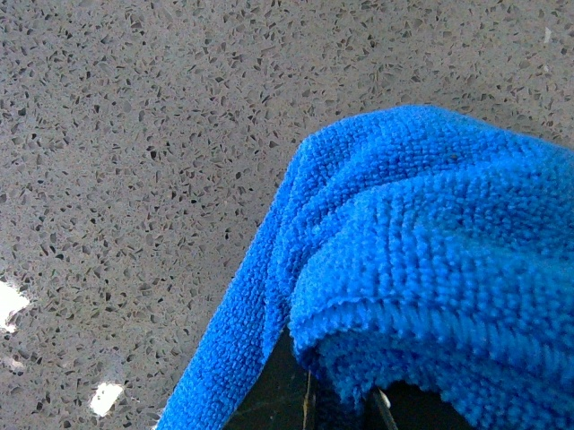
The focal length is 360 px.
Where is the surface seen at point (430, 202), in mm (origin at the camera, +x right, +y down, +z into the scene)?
(28, -3, 71)

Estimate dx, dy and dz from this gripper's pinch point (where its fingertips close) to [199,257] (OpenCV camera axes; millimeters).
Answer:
(-39, -9, 28)

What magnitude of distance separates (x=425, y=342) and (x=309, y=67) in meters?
0.11

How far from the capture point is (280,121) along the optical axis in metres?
0.13

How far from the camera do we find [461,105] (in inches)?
5.23

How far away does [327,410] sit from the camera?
70 millimetres

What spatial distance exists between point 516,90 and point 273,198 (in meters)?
0.10

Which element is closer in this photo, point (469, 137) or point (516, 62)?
point (469, 137)

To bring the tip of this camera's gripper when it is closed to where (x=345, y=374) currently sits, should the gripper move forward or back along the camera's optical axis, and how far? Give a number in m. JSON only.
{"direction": "back", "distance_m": 0.031}

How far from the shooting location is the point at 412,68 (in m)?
0.13

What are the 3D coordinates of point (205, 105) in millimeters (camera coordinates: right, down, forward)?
(-30, -42, 131)

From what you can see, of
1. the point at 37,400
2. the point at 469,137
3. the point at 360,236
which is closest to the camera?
the point at 360,236

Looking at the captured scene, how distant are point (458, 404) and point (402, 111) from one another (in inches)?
3.01

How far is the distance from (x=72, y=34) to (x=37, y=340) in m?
0.11

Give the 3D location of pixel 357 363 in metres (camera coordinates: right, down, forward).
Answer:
(0.013, 0.027, 0.066)

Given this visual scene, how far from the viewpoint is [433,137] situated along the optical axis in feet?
0.29

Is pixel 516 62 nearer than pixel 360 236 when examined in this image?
No

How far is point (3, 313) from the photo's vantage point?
12.4cm

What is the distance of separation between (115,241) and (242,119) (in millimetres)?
64

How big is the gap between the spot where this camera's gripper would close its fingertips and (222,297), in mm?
41

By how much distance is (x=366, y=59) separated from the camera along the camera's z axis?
0.13m

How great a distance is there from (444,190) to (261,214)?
7.0 cm

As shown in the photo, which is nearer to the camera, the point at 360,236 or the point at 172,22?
the point at 360,236

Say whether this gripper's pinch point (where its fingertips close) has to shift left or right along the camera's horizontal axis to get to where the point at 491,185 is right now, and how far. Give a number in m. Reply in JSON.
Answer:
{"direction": "right", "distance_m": 0.035}

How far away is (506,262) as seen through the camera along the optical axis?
0.202 ft

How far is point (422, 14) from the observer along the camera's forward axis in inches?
5.29

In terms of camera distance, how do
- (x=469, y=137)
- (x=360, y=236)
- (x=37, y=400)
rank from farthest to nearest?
(x=37, y=400)
(x=469, y=137)
(x=360, y=236)
